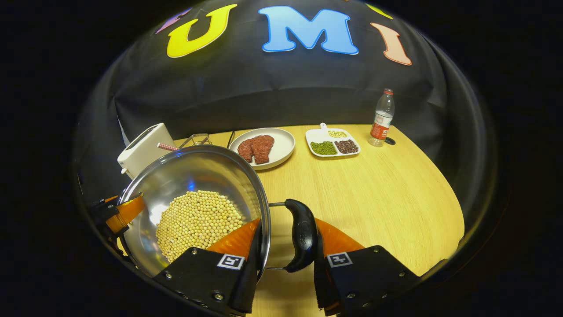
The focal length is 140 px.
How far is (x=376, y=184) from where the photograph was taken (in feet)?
0.94

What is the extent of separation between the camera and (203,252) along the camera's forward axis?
6.0 centimetres

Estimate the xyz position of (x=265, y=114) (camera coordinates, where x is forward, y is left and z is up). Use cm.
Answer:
(50.1, 6.5, 20.2)

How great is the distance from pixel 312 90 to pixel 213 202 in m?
0.48

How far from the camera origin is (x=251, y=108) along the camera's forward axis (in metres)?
0.48

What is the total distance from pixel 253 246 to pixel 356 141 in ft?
1.43

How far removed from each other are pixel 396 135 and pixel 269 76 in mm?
570

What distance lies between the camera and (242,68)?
14.47 inches

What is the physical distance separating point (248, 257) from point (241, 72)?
1.741 ft

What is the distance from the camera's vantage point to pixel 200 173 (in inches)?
8.18

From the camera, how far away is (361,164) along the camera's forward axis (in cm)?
35.0

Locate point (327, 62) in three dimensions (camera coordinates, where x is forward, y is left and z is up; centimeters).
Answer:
(35.1, -15.3, 38.6)

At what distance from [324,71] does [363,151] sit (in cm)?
33.4

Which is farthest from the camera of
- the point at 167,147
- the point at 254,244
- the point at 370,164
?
the point at 370,164

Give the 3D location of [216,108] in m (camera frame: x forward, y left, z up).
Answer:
(0.471, 0.255, 0.232)

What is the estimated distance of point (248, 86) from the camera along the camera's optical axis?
417 mm

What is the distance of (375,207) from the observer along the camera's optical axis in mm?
240

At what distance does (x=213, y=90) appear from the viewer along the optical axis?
1.356 ft

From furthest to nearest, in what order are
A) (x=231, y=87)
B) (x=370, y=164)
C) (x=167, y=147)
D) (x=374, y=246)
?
(x=231, y=87) > (x=370, y=164) > (x=167, y=147) > (x=374, y=246)

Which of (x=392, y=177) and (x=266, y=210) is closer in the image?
(x=266, y=210)

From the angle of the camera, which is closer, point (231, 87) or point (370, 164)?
point (370, 164)

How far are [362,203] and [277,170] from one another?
22.7 centimetres

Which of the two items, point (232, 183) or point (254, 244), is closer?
point (254, 244)
